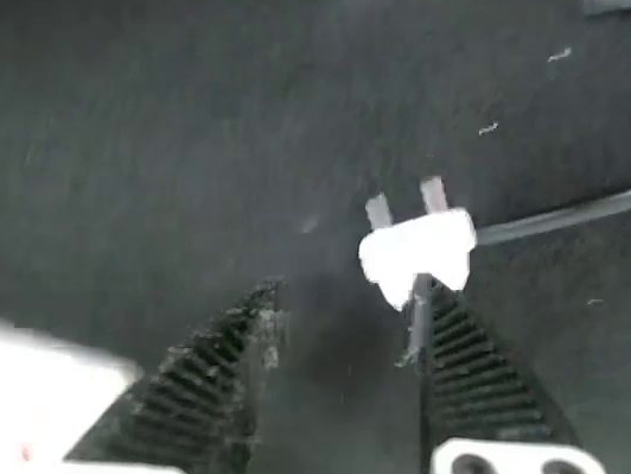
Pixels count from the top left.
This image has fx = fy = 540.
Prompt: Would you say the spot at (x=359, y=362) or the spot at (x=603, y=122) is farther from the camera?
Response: the spot at (x=359, y=362)

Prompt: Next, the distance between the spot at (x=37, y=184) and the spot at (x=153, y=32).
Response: 4.6 cm

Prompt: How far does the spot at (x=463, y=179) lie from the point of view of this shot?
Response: 12.4 cm

